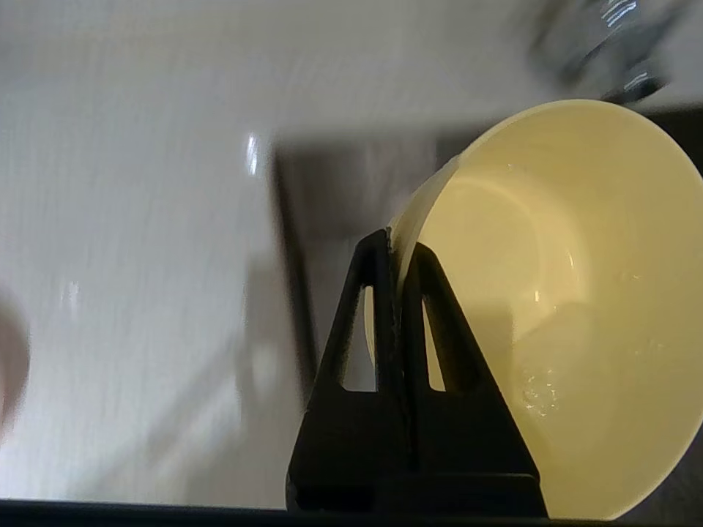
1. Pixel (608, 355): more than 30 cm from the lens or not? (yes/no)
No
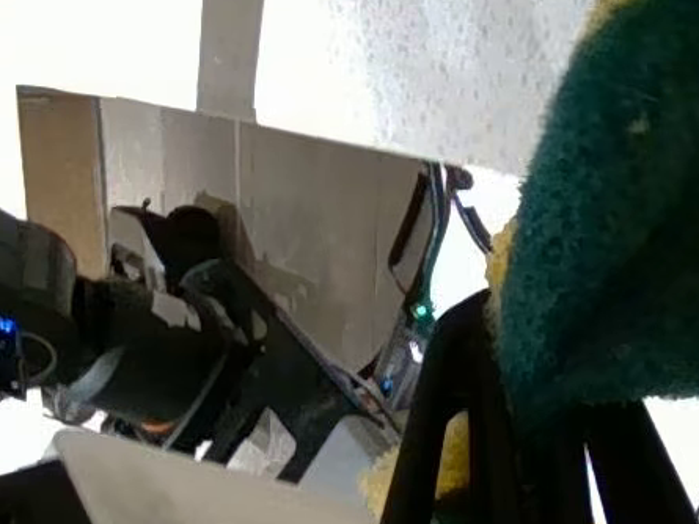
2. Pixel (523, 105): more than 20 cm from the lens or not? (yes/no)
Yes
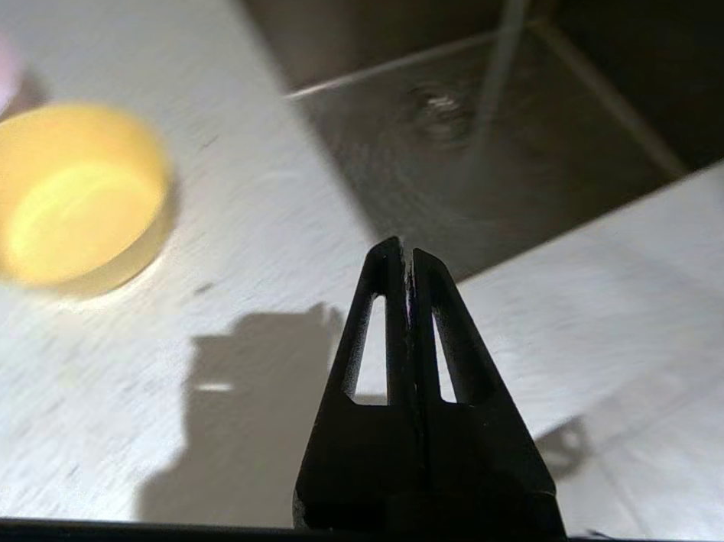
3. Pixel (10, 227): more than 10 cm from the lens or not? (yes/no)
Yes
